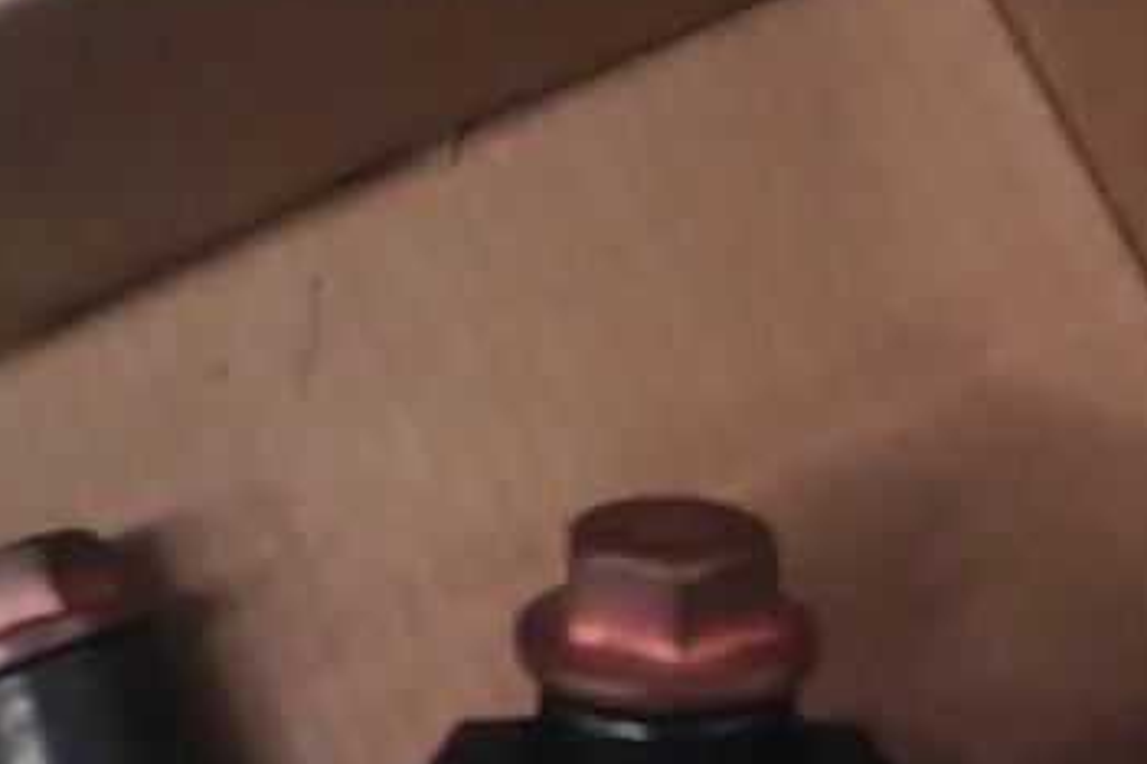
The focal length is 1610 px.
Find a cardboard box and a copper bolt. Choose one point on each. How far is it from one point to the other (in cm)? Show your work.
Cardboard box: at (919, 177), depth ≈ 15.1 cm
Copper bolt: at (671, 618), depth ≈ 9.9 cm
Gap in the image plane ≈ 4.2 cm
Depth gap = 15.1 - 9.9 = 5.2 cm
Total distance = √(gap in the image plane² + depth gap²) = √(4.2² + 5.2²) = 6.7 cm
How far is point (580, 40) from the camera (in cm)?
14.4
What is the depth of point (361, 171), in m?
0.151
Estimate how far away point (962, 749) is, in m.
0.141
